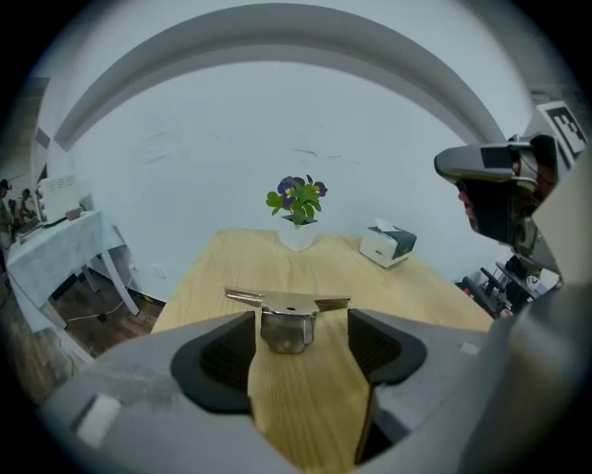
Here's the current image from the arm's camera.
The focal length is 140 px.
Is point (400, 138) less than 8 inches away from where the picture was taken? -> nope
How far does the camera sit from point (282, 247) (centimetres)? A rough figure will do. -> 33 centimetres
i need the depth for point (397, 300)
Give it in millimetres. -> 208 millimetres
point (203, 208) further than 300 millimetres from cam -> yep
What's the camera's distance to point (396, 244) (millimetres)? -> 269 millimetres
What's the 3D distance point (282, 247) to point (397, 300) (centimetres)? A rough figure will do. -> 26 centimetres
